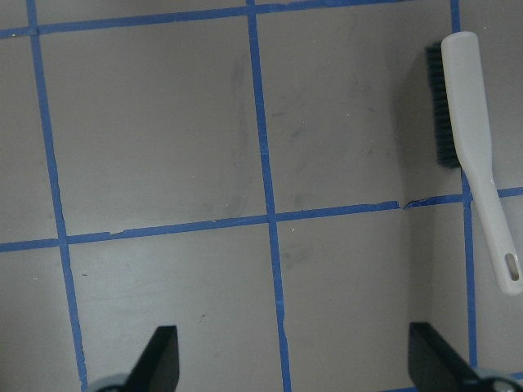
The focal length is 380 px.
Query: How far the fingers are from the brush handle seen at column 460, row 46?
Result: 36.6 cm.
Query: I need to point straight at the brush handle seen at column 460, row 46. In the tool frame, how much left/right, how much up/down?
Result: Right 19.1 cm, up 19.1 cm.
